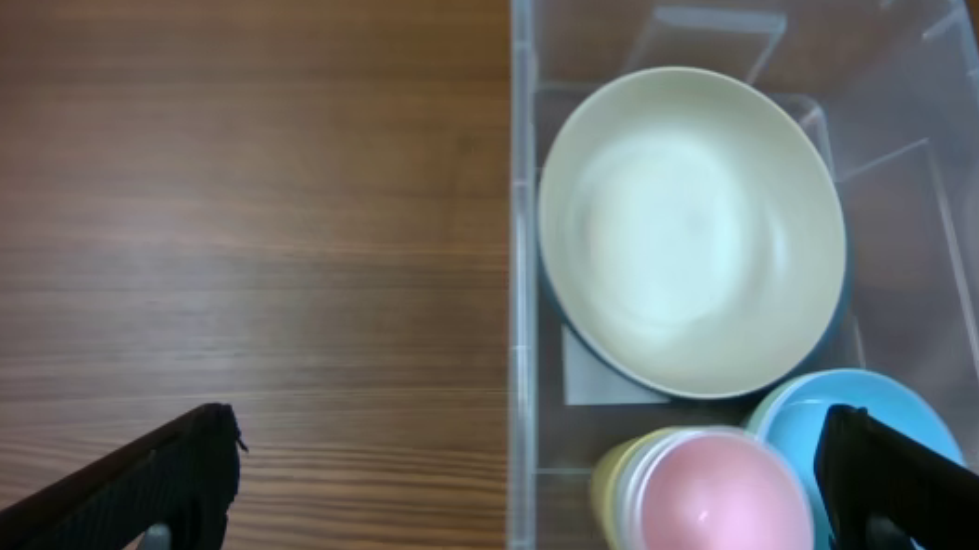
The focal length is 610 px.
Query: What translation, sideways and vertical only, points the jaws at the container near <842, 34>? (in centimetres)
Result: Right by 20.7 cm / up by 0.8 cm.
Query: Forward gap along the gripper's pointing direction between gripper tips and the container near <842, 34>? (in centimetres)
Result: Around 34.5 cm.
